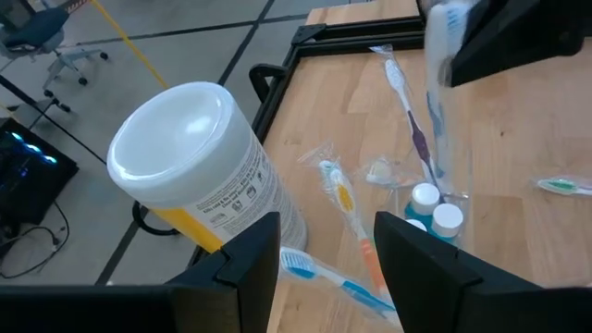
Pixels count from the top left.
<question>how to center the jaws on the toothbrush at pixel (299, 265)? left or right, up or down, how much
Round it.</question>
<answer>left: 1 centimetre; down: 6 centimetres</answer>
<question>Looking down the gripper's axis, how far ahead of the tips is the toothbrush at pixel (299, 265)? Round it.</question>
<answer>6 centimetres</answer>
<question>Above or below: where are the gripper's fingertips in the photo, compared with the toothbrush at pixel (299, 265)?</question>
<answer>above</answer>
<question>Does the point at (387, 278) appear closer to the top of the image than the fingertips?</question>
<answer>no</answer>
